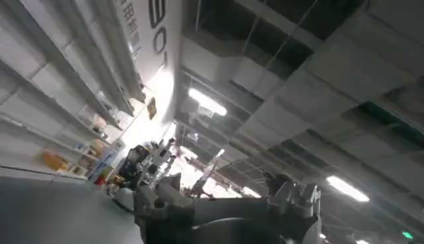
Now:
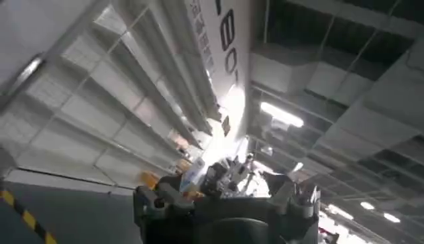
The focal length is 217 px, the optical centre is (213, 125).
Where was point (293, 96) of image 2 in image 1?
[219, 86]
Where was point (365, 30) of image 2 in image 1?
[281, 34]
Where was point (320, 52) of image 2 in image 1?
[245, 47]
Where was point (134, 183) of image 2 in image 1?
[31, 164]
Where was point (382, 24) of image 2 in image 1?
[293, 31]
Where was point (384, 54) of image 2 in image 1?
[294, 58]
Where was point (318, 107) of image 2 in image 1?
[240, 99]
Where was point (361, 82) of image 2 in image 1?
[275, 80]
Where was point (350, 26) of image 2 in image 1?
[271, 28]
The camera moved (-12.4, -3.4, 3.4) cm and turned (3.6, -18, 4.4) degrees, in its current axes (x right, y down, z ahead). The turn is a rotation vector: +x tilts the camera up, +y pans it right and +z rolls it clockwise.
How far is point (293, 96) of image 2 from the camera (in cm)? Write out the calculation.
Same point in image 1: (219, 86)
Lens distortion: small
Without the rotation = (219, 86) rotated by (-3.6, 18, -4.4) degrees = (287, 95)
Disparity in x = 287 - 293 = -6 px, too small to triangulate
Depth by eye ≈ 482.6 cm
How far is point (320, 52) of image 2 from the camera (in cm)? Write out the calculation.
Same point in image 1: (245, 47)
Lens distortion: small
Without the rotation = (245, 47) rotated by (-3.6, 18, -4.4) degrees = (313, 50)
Disparity in x = 313 - 320 = -7 px, too small to triangulate
Depth by eye ≈ 378.4 cm
